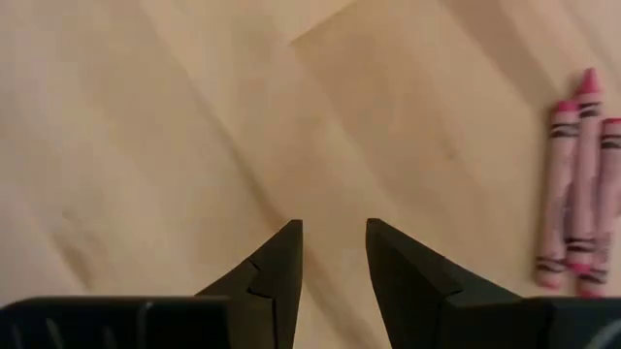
As the picture shows it, must the pink crayon located at 580,238 be moved right or left so that it lines up with the unmoving gripper?

left

Is the magenta crayon located at 592,281 to be moved right or left in the image to line up with the gripper, which stays still?

left

Would the gripper's fingertips be short of the pink crayon located at 580,238 after a 40 millimetres push forward? Answer yes or no.

no

